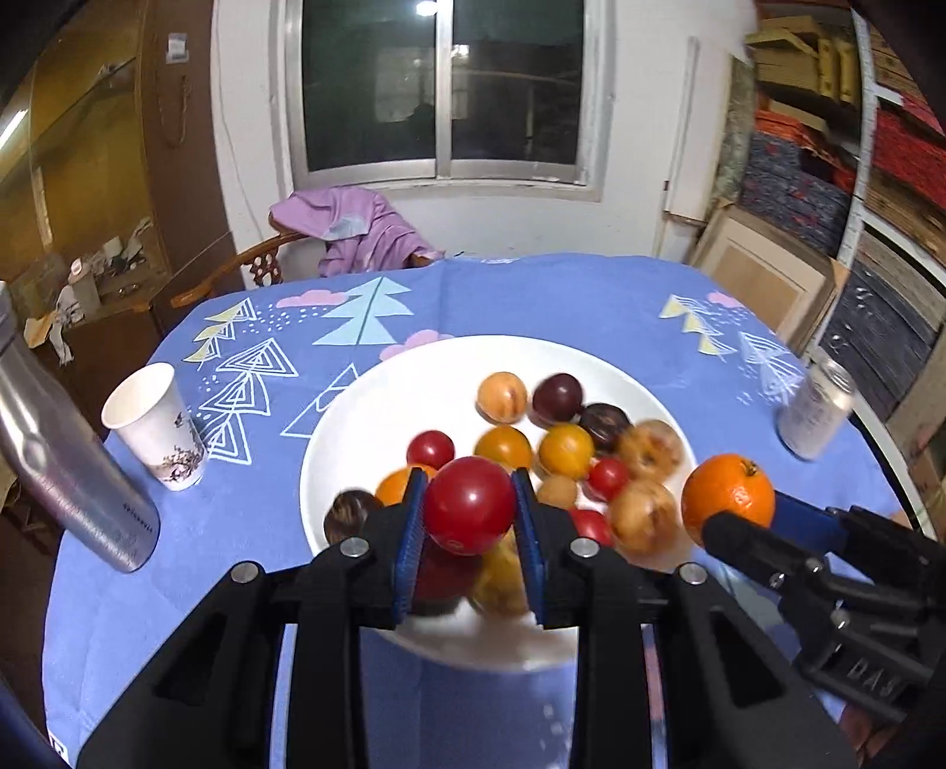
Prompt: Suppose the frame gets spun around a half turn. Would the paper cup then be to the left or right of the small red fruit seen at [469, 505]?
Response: Right

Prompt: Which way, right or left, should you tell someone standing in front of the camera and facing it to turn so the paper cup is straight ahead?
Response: Right

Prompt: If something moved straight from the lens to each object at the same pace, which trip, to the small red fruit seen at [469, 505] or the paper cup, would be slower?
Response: The paper cup

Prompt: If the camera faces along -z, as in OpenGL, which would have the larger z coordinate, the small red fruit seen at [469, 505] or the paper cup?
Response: The small red fruit

